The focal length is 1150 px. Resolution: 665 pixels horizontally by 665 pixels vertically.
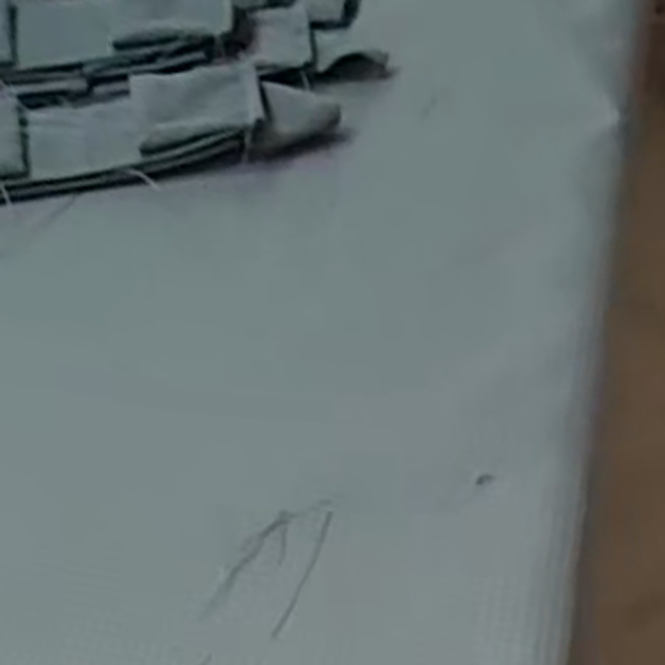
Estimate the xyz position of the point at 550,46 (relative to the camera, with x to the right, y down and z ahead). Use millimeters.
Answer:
(157, -204, 852)

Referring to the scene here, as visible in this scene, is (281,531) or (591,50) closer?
(281,531)

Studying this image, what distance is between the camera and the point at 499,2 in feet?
2.594

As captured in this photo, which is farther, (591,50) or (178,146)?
(591,50)

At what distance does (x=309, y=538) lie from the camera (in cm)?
33.9

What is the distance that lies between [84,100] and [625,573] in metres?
0.933

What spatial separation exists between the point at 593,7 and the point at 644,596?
0.686 m

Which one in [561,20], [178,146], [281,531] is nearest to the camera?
[281,531]

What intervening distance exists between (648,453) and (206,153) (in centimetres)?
98.4

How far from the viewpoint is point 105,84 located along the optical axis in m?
0.529

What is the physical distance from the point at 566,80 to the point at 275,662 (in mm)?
688

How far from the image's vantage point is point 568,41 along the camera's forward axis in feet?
2.843

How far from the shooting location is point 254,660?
30.8cm

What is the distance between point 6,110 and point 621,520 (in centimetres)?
96.7

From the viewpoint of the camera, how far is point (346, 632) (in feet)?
1.029

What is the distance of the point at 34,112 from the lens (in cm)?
51.6

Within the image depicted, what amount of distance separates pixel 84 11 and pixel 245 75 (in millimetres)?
119

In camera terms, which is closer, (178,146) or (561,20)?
(178,146)

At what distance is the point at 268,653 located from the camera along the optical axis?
1.015ft

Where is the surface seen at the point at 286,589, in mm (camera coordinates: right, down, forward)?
(-13, 74, 326)

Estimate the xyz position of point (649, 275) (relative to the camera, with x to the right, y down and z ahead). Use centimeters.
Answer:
(39.4, -6.9, 144.7)

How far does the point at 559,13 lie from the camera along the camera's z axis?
2.700 ft

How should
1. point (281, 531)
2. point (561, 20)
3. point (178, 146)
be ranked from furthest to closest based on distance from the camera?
1. point (561, 20)
2. point (178, 146)
3. point (281, 531)
